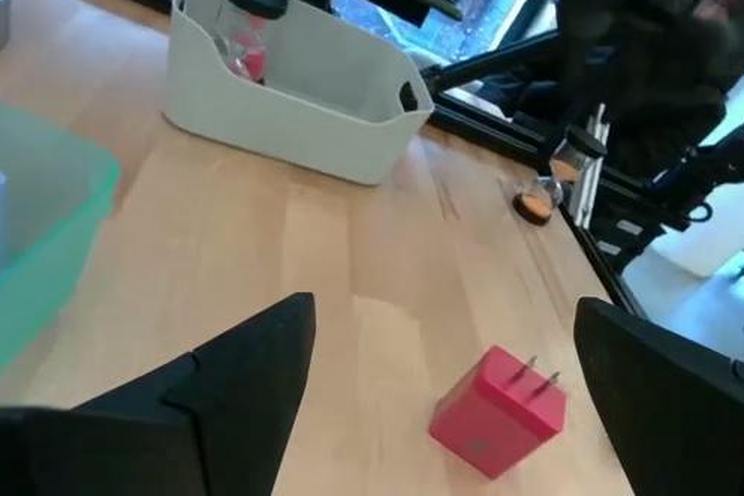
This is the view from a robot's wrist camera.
1. I'm teleoperating. How do I nudge the gripper in its own frame to get to the red block at (496, 409)? Reply in plain English.
37 mm right, 105 mm down and 94 mm forward in the gripper frame.
